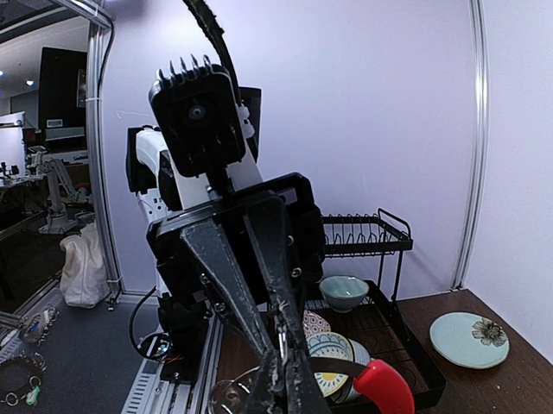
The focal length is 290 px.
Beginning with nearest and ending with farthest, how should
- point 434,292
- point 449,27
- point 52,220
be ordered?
1. point 449,27
2. point 434,292
3. point 52,220

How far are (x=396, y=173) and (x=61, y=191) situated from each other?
1.342 meters

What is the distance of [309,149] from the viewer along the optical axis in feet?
2.194

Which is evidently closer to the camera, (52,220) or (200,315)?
(200,315)

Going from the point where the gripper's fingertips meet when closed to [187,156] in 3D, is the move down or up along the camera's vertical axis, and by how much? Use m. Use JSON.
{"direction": "up", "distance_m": 0.077}

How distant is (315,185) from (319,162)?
0.056 meters

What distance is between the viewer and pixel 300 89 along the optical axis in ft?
2.068

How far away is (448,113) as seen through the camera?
26.32 inches

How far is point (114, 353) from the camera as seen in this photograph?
1.613ft

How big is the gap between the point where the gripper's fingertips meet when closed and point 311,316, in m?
0.513

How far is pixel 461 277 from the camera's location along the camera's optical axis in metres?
0.776

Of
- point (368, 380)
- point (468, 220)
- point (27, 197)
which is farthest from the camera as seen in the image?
point (27, 197)

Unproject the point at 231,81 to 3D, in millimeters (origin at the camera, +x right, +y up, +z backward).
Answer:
(-21, 52, -117)

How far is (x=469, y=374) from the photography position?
0.424m

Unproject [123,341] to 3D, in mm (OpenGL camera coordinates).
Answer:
(-343, -300, -532)

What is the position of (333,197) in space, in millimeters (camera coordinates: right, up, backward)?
(130, 18, -703)

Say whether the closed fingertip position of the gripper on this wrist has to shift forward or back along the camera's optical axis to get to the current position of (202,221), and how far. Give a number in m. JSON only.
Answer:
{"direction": "forward", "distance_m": 0.054}

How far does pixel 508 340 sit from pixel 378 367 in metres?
0.682

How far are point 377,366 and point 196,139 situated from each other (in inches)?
4.85

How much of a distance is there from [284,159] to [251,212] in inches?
21.16

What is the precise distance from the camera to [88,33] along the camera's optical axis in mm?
527

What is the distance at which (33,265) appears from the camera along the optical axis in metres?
2.171

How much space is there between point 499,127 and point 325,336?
27.05 inches

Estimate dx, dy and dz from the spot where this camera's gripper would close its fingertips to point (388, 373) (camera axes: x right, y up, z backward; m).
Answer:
(0.041, -0.013, -0.006)

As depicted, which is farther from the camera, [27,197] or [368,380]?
[27,197]

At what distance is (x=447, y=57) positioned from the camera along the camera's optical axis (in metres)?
0.628

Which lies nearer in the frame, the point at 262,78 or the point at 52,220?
the point at 262,78
